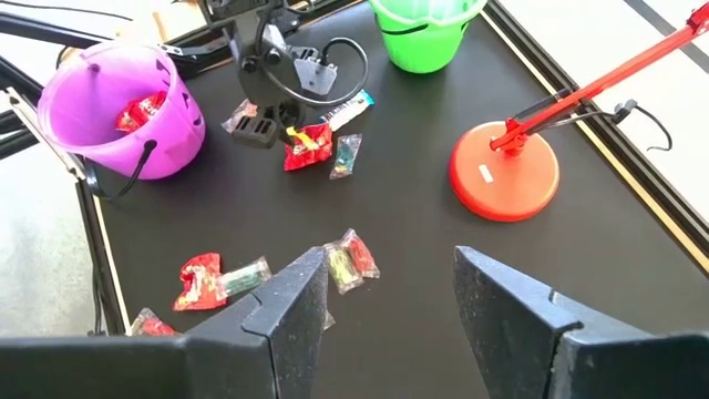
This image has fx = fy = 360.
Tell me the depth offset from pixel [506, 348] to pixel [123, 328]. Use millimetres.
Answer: The front-to-back separation from pixel [506, 348] back to pixel [123, 328] is 403 mm.
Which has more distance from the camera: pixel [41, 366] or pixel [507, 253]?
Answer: Comparing how far pixel [507, 253] and pixel [41, 366] are from the camera, the farther is pixel [507, 253].
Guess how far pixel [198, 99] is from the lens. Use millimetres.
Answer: Pixel [198, 99] appears at a camera distance of 606 mm.
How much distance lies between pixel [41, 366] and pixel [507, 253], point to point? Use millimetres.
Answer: The real-world distance between pixel [41, 366] and pixel [507, 253] is approximately 503 mm.
